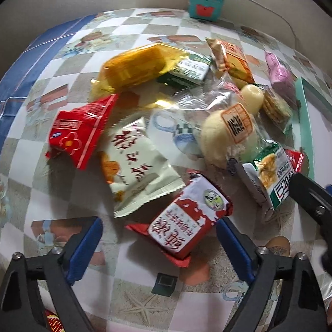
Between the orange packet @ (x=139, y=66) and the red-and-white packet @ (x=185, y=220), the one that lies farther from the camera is the orange packet.
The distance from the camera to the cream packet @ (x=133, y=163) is 133 mm.
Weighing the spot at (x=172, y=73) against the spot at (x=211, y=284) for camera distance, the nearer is the spot at (x=211, y=284).
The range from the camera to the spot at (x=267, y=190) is 115 mm.
